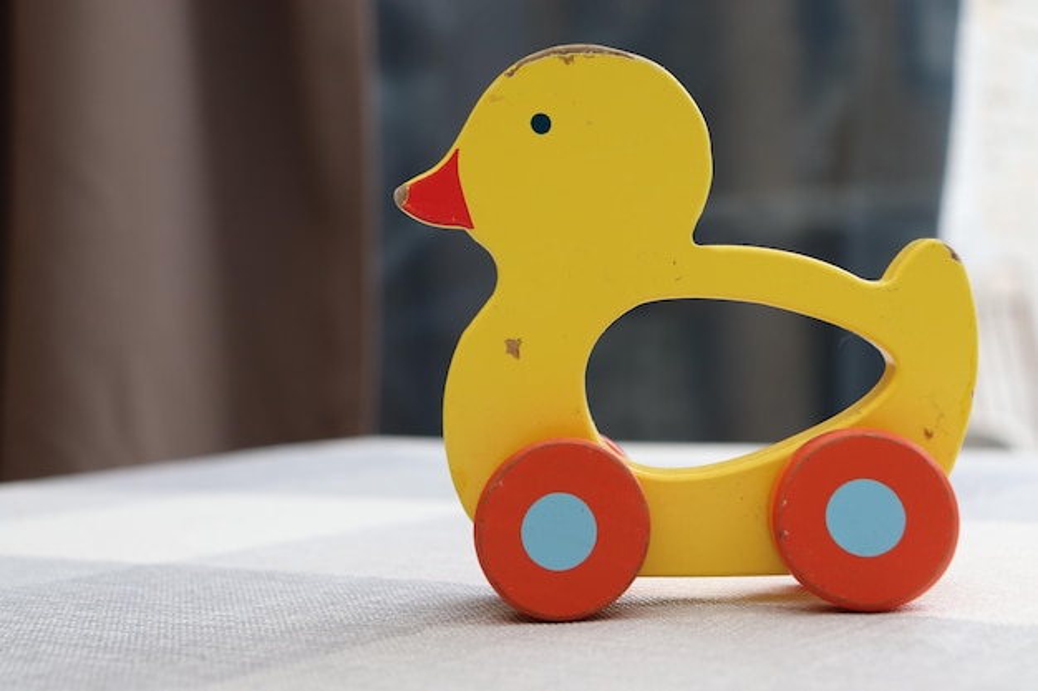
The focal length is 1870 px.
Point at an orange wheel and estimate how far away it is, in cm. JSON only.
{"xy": [864, 519], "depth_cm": 37.5}
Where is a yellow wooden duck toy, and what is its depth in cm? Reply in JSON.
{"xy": [619, 249], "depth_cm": 38.5}
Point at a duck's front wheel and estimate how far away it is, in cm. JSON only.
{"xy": [562, 529], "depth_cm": 37.6}
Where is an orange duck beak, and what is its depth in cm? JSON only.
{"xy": [436, 198], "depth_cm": 38.5}
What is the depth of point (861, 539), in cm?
37.5
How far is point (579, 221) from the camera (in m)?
0.384
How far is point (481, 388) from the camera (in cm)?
38.4
